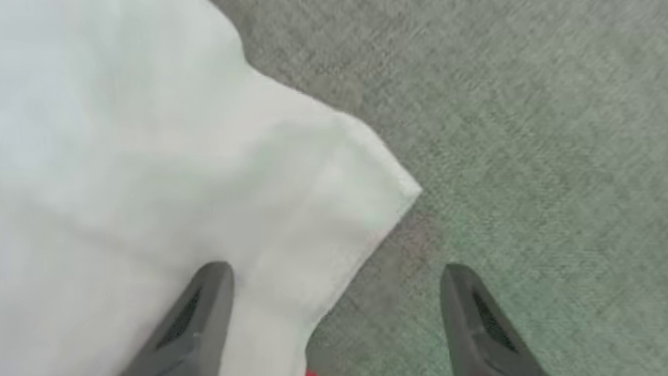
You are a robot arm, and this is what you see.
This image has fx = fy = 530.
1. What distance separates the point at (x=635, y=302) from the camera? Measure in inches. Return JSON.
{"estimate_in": 4.9}
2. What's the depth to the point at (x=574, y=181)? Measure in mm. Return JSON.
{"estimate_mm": 120}
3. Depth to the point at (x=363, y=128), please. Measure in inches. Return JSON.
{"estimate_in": 4.3}
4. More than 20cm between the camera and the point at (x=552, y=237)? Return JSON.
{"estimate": false}
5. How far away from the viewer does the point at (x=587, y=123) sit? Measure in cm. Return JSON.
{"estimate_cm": 12.0}
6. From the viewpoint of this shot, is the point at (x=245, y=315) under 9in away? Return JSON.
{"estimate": true}
